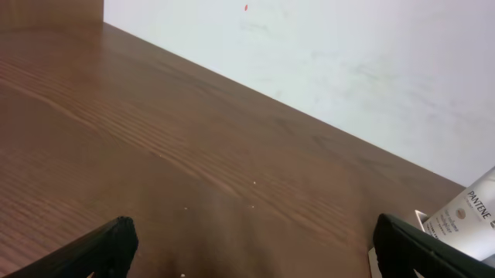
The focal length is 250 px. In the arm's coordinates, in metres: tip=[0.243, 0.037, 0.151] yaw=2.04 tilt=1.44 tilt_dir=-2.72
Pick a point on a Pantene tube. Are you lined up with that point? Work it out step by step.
Pantene tube: at (461, 225)
Spot straight below the gripper: below the picture
Offset right in the picture ≈ 0.218 m
Offset up in the picture ≈ 0.083 m
Picture right, in the arm's axes = (cos(yaw), sin(yaw)) = (cos(2.04), sin(2.04)) = (-0.452, 0.892)
Picture up, in the arm's axes = (-sin(yaw), cos(yaw)) = (-0.892, -0.452)
Move = offset right × picture right + offset up × picture up = 0.218 × (-0.452, 0.892) + 0.083 × (-0.892, -0.452) = (-0.173, 0.157) m
Goal = tip + move = (0.243, 0.037) + (-0.173, 0.157) = (0.070, 0.194) m
Distance to move = √((-0.173)² + 0.157²) = 0.234 m
Lined up (within 0.02 m)? 0.234 ≥ 0.02, so no
